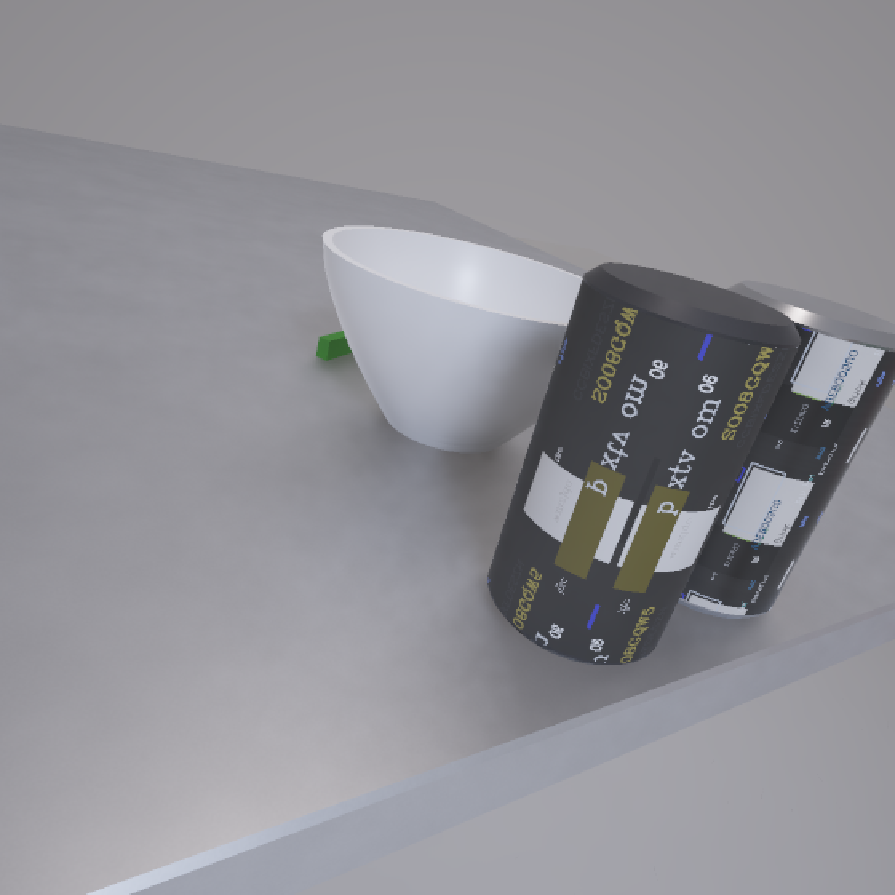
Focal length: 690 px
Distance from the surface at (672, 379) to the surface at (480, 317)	109 mm
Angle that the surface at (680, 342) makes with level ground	90°
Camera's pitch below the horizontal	25°
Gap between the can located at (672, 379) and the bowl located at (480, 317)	40 mm
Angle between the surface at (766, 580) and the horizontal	90°
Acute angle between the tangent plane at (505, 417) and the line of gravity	33°
